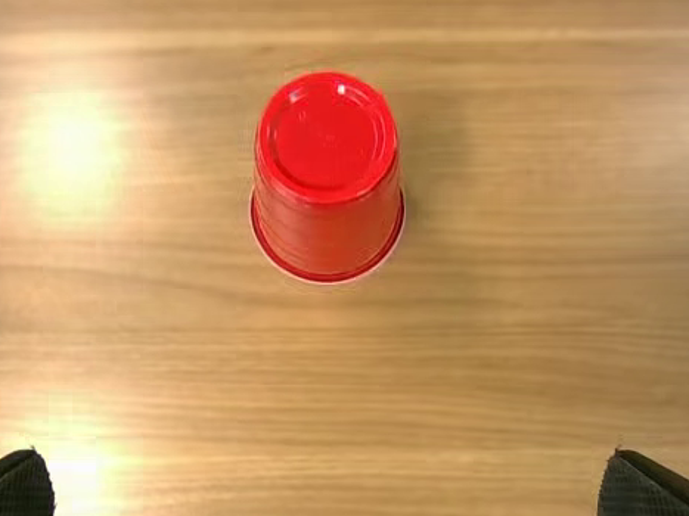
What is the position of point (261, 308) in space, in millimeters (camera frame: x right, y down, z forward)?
(-51, 31, 350)

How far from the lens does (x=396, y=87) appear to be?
381 millimetres

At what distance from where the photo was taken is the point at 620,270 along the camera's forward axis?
1.186 feet

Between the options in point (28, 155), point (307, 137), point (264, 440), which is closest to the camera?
point (307, 137)

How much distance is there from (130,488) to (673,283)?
13.90 inches

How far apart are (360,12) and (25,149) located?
9.44 inches

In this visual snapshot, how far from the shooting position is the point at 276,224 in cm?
29.6

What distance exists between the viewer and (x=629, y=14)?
1.297ft

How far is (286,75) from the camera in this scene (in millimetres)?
380

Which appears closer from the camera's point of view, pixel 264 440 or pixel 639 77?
pixel 264 440

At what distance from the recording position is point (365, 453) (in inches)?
13.21

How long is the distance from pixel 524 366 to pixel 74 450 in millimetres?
275

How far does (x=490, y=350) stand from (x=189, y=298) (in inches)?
7.35

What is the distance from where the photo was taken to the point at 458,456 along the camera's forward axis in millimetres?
337

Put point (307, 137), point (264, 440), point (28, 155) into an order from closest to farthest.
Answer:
point (307, 137) → point (264, 440) → point (28, 155)

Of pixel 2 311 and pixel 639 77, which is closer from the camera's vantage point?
pixel 2 311

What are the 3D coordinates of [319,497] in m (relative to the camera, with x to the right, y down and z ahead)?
(-0.015, 0.140, 0.330)

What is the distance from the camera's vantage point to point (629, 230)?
1.203ft

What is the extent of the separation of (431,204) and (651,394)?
17.5cm

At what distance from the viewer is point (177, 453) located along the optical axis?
1.091 ft

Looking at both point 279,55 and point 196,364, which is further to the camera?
point 279,55

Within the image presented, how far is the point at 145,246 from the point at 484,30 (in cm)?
26.5

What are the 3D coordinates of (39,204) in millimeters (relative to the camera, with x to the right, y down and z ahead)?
(-196, -35, 359)
